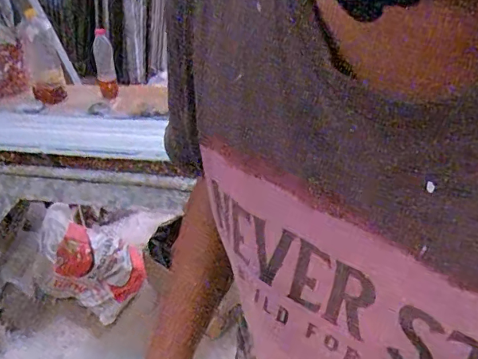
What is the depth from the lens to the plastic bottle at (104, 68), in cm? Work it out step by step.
Opposite edges: (99, 27), (110, 99)
Real span across the line of sight: about 25.1 cm
Span in pixels = sqrt((110 - 99)^2 + (99 - 27)^2) = 73 px
Focal length: about 460 px
Distance = focal length * real span / span in pixels = 460 * 25.1 / 73 = 158.2 cm
